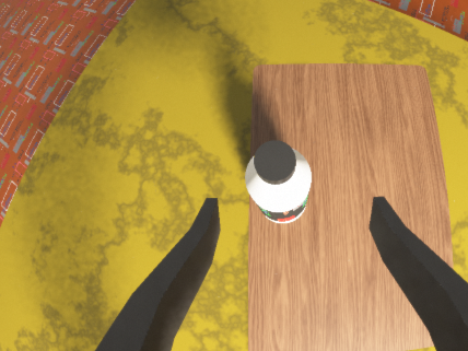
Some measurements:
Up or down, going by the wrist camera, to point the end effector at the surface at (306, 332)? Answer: down
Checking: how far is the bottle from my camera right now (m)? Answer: 0.232
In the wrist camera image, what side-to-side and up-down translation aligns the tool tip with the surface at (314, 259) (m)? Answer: right: 0.032, down: 0.151
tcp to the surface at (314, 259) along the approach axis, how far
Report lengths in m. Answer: 0.147
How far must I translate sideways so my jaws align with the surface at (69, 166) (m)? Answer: left: 0.304
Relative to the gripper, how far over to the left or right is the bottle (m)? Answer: left: 0.010
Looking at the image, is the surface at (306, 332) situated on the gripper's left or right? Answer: right
